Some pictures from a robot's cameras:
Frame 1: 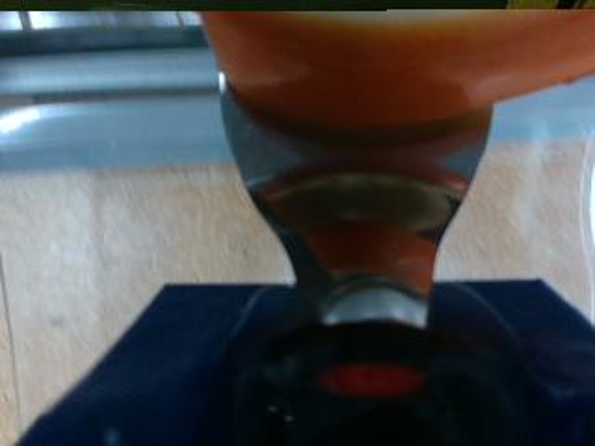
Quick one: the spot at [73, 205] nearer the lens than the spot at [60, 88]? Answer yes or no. no
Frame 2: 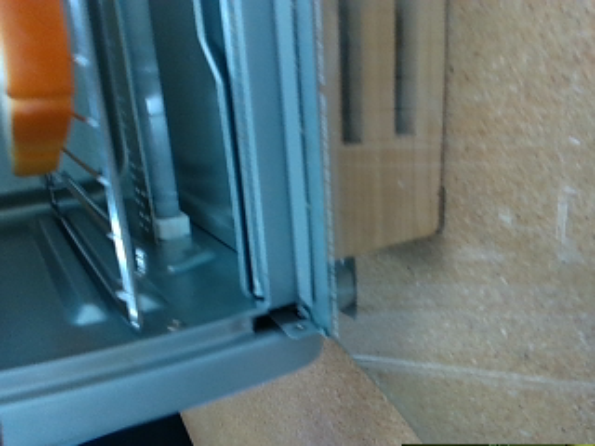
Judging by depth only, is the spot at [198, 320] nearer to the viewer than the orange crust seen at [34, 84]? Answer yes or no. no
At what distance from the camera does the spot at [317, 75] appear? 19.4cm
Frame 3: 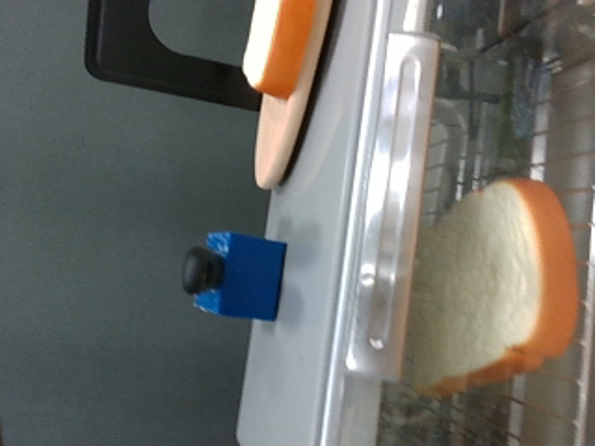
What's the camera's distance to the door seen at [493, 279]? 30.1cm
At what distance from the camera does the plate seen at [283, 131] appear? 35.1cm
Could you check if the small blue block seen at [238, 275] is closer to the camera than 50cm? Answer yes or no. yes
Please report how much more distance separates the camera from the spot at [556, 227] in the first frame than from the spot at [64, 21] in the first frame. 14.7cm
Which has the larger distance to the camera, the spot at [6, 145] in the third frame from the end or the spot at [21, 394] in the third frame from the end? the spot at [21, 394] in the third frame from the end
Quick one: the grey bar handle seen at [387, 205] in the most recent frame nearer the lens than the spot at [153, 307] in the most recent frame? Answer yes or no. yes
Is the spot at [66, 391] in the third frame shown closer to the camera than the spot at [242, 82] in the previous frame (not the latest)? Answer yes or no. no
